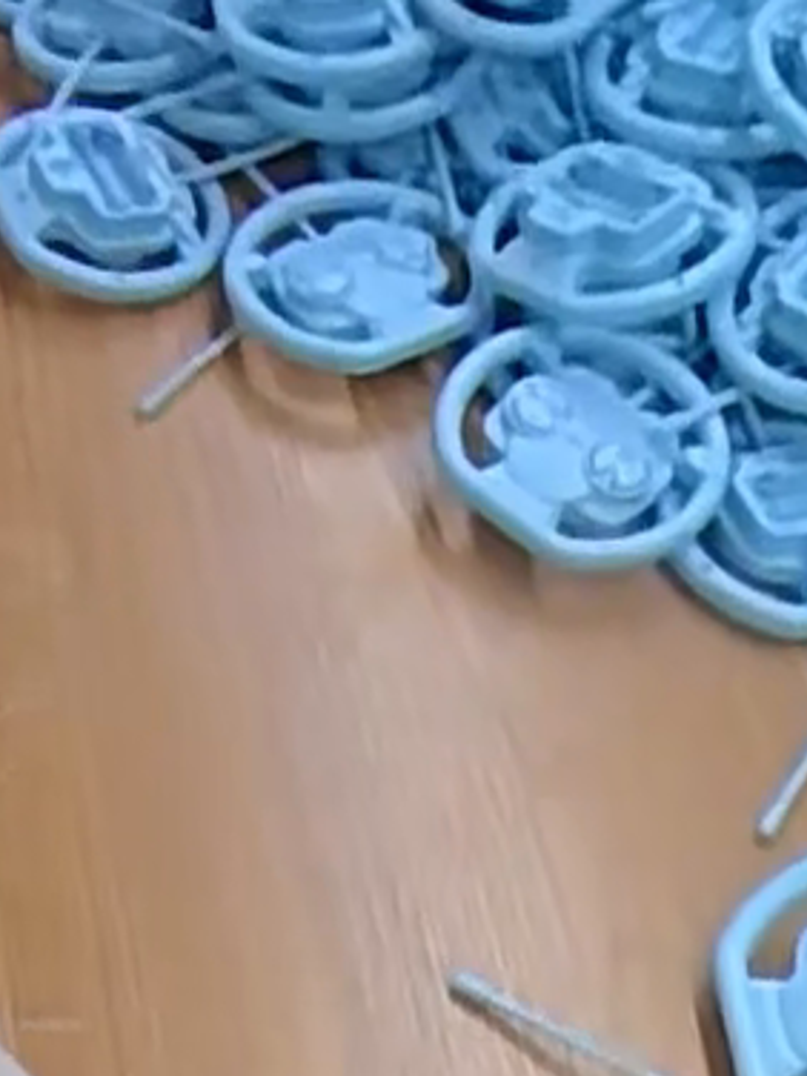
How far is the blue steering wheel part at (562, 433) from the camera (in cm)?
72.1
